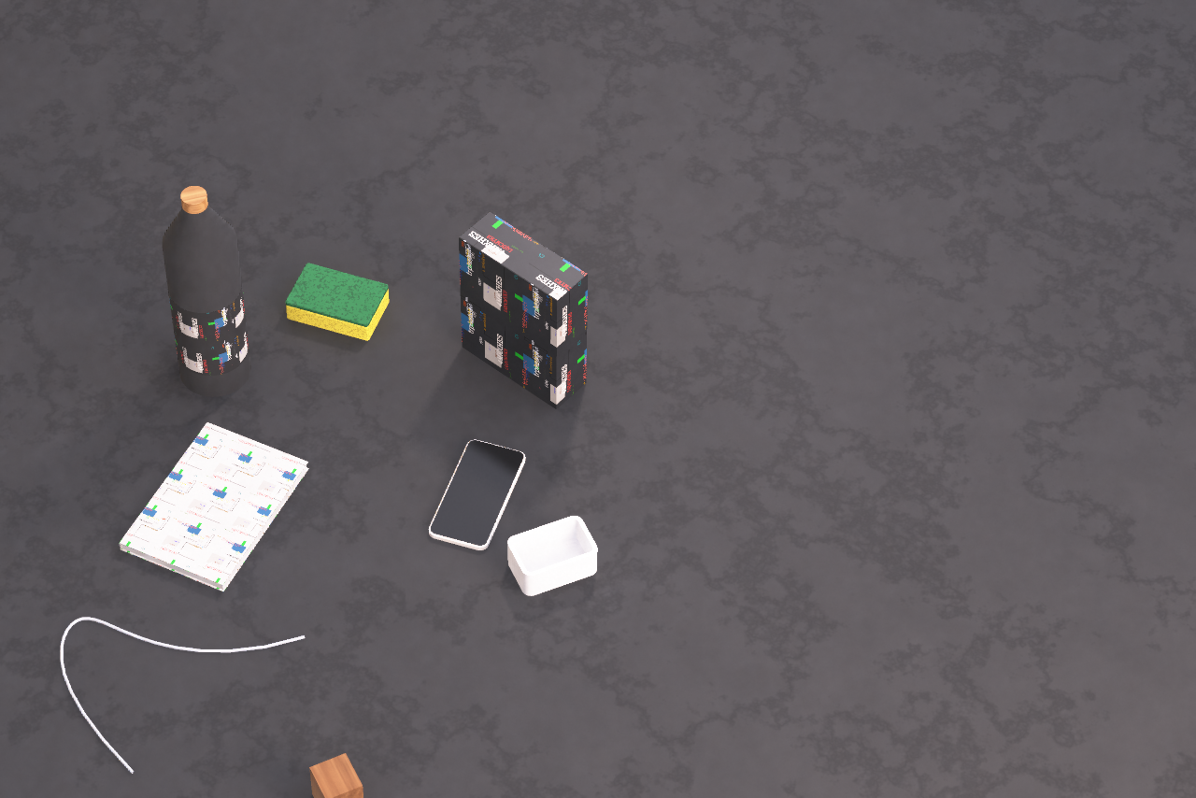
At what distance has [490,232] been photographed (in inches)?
146.67

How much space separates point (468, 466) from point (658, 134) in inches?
24.31

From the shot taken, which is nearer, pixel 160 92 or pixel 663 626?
pixel 663 626

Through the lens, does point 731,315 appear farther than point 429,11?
No

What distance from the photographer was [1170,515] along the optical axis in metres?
3.72

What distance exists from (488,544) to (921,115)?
0.92m

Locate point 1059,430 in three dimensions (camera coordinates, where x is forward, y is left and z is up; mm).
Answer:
(3802, -562, -38)

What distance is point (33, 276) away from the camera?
3941 millimetres

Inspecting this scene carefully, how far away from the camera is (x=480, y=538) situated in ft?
12.05

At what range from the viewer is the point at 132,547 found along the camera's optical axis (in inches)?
143.76

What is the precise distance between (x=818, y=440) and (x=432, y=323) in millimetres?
509

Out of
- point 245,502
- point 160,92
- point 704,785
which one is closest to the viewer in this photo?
point 704,785

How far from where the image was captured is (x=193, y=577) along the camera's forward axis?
3640 mm

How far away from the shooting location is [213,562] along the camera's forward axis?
3.64 m

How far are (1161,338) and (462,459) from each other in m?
0.89

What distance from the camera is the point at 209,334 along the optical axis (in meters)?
3.73

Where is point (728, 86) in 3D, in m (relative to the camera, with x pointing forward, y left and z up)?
(4.176, -0.174, 0.418)
